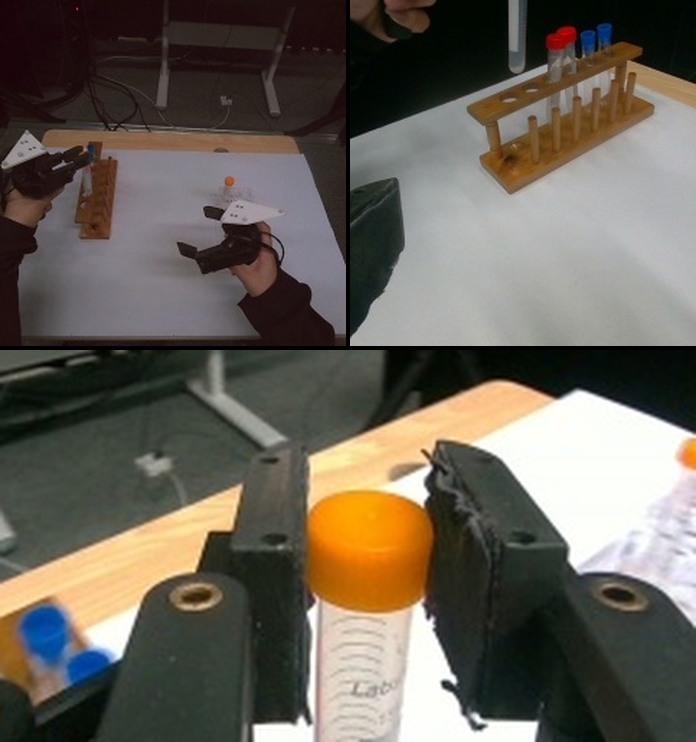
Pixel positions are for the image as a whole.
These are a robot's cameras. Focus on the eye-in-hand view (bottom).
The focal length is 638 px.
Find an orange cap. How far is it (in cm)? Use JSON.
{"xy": [364, 553], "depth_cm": 8.6}
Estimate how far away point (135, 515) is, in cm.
151.0
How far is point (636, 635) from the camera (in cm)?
6.4
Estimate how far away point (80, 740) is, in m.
0.07
